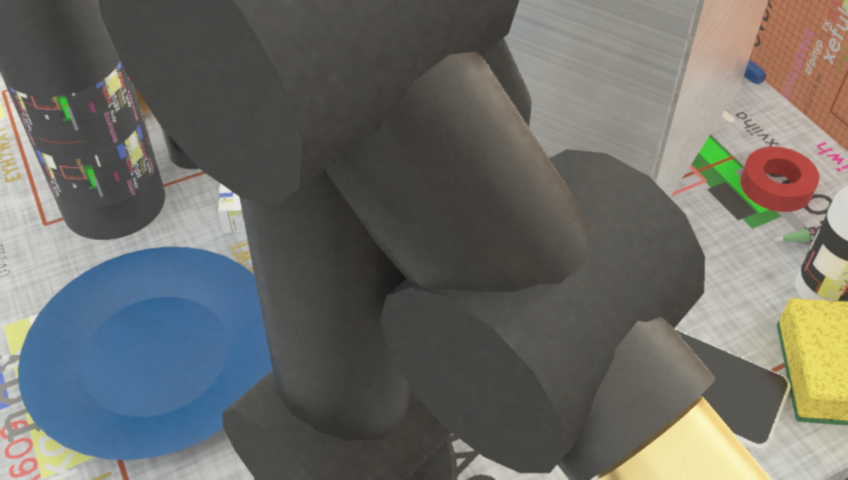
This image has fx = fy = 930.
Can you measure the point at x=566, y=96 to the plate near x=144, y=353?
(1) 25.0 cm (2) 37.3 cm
(2)
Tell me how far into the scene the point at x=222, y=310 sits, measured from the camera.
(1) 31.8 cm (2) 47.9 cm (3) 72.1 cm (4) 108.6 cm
(3)
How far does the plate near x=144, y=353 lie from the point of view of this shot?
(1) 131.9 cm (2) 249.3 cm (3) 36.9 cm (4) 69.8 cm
(4)
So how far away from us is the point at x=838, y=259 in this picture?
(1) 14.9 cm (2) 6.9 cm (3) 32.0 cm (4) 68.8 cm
(4)
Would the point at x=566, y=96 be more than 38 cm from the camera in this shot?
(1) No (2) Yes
(2)
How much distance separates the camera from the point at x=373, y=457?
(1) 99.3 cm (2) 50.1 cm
(2)
